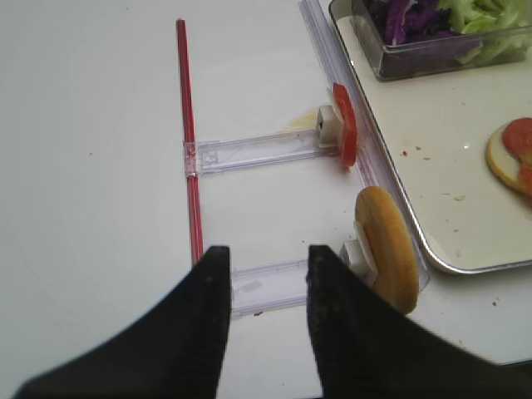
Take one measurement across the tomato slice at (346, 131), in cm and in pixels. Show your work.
Real size ~ 8.0 cm
Endpoints: (341, 85), (351, 167)
Size in pixels = sqrt((351 - 341)**2 + (167 - 85)**2) = 83 px
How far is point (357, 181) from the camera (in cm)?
38.8
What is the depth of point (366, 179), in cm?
38.9
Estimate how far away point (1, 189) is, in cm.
39.7
